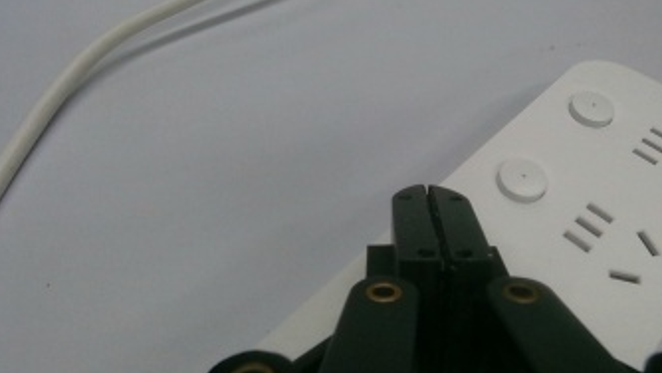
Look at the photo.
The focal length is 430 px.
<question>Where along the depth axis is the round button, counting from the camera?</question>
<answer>12.5 cm</answer>
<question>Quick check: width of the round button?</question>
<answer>1.5 cm</answer>
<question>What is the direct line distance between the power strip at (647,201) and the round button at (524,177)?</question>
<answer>3.6 cm</answer>
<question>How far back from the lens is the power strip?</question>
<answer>12.4 cm</answer>
